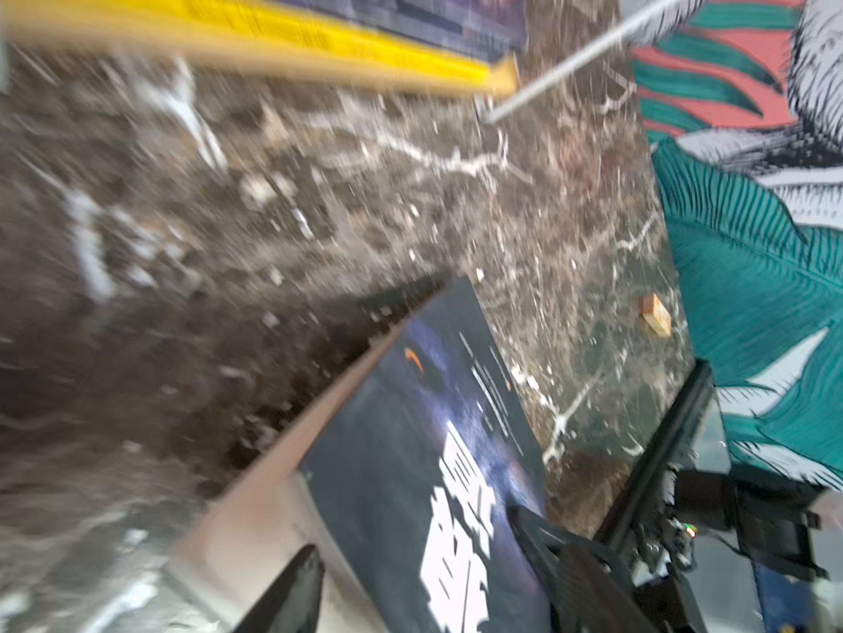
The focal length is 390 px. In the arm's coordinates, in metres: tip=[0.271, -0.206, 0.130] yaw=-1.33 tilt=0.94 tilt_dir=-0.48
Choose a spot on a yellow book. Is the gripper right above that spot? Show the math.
Yellow book: pixel (264, 37)
Spot straight below the gripper: (260, 497)
Error right in the picture: about -0.027 m
Error up in the picture: about 0.175 m
Picture right, in the arm's axes = (cos(yaw), sin(yaw)) = (cos(-1.33), sin(-1.33)) = (0.238, -0.971)
Picture up, in the arm's axes = (-sin(yaw), cos(yaw)) = (0.971, 0.238)
Move = error right * picture right + error up * picture up = -0.027 * (0.238, -0.971) + 0.175 * (0.971, 0.238) = (0.163, 0.068) m
Target = tip + move = (0.271, -0.206) + (0.163, 0.068) = (0.434, -0.138) m
Distance to move = sqrt(0.163^2 + 0.068^2) = 0.177 m
Lined up (within 0.02 m)? 0.177 >= 0.02, so no
